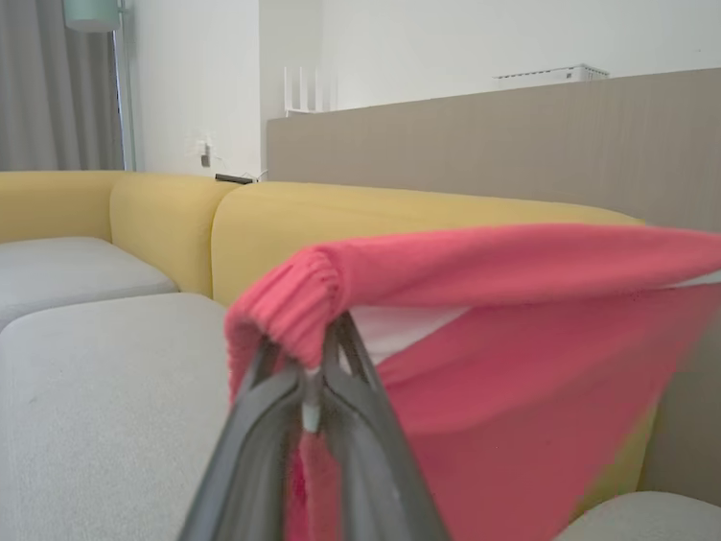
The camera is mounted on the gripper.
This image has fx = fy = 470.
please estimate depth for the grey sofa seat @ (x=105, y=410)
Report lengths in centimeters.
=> 66.0 cm.
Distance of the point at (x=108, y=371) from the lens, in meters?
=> 0.775 m.
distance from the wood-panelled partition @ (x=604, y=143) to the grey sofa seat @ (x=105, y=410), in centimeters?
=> 92.6 cm.
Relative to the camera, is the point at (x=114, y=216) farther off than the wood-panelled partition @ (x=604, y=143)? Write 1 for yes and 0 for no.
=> 1
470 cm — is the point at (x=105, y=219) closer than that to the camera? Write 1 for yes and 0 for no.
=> 1
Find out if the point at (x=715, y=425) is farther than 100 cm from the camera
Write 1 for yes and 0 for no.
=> 0
